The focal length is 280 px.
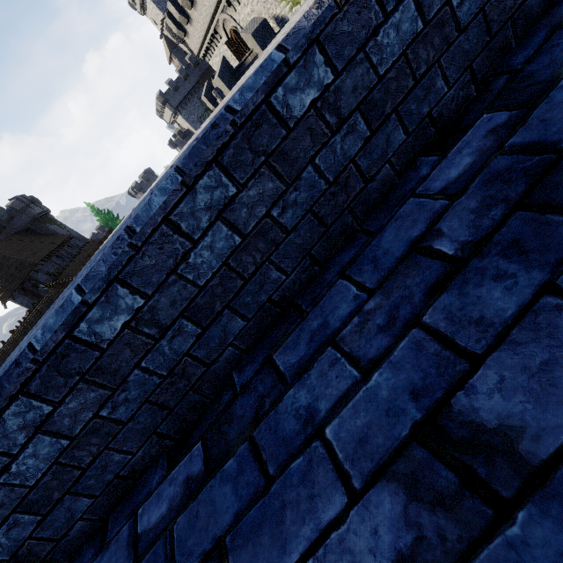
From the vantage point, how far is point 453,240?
1.31 metres

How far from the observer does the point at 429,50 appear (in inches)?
62.1

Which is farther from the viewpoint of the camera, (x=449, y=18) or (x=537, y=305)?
(x=449, y=18)

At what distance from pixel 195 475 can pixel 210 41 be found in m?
33.1

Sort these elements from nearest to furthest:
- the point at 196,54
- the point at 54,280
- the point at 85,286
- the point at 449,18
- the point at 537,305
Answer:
1. the point at 537,305
2. the point at 85,286
3. the point at 449,18
4. the point at 196,54
5. the point at 54,280

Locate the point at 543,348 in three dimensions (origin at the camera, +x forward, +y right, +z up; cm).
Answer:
(87, 81, -21)

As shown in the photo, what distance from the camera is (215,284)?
1.59 metres

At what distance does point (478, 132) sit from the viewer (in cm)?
159

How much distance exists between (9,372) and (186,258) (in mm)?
1019

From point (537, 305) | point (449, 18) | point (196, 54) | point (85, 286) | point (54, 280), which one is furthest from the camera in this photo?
point (54, 280)

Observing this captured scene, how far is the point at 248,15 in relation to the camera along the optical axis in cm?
1908

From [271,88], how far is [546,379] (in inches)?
61.1

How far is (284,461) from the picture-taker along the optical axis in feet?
4.12

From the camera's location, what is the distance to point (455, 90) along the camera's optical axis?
173 centimetres

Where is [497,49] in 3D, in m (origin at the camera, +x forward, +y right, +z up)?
(1.74, 1.34, 1.44)

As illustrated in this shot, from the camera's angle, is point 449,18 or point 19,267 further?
point 19,267

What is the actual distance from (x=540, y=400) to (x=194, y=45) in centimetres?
3702

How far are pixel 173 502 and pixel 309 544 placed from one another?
95 centimetres

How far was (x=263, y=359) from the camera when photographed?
1.75 metres

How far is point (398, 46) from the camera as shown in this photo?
1500 mm

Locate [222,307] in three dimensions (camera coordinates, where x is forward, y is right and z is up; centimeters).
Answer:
(166, -35, -15)

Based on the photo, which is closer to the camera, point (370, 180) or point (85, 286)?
point (85, 286)

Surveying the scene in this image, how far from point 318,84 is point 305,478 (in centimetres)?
182
